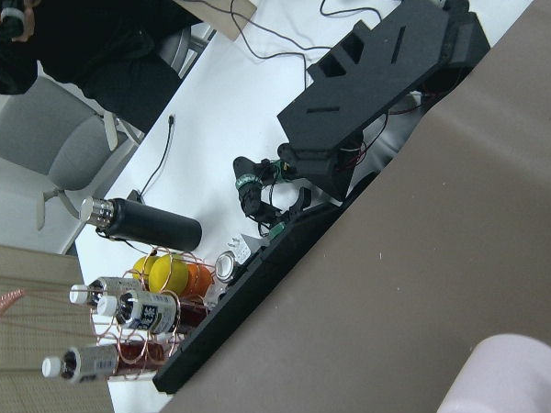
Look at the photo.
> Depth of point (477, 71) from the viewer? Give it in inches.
Looks like 18.1 inches.
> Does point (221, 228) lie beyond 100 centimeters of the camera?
no
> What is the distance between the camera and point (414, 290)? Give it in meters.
Somewhere near 0.448 meters.
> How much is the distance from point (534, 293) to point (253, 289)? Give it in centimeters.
Best guess: 31.9 centimeters.
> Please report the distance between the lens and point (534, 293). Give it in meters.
I'd estimate 0.375 meters.
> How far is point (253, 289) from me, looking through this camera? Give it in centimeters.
The depth is 56.0 centimeters.
